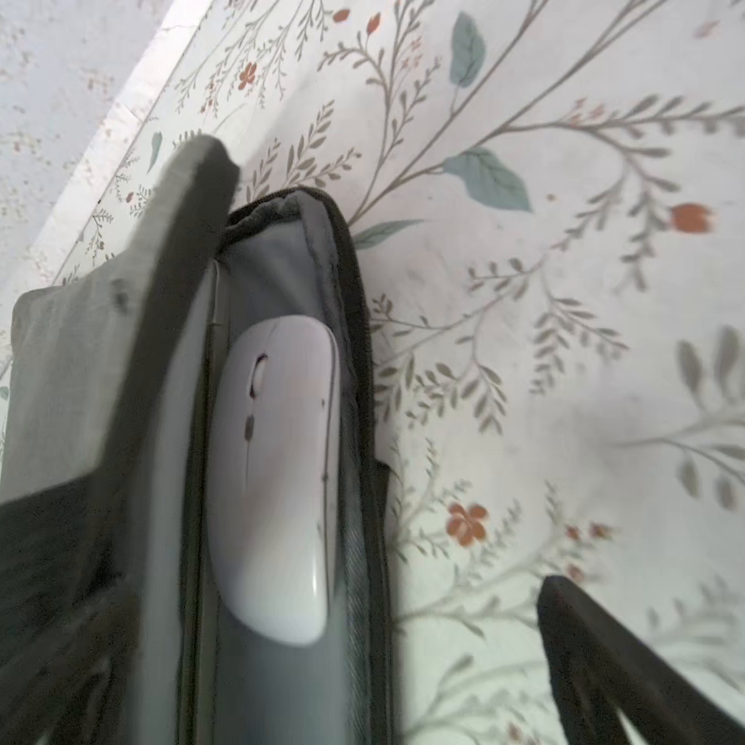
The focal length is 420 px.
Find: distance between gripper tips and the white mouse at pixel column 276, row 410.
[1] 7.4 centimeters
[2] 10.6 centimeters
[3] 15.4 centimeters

1

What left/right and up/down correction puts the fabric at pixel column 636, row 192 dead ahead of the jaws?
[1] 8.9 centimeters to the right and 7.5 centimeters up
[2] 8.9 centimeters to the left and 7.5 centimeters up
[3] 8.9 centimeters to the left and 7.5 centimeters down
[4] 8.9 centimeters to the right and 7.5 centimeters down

1

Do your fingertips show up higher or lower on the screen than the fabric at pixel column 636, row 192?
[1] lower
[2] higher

1

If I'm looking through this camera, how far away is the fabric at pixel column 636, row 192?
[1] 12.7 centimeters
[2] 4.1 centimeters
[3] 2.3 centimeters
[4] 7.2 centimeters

1

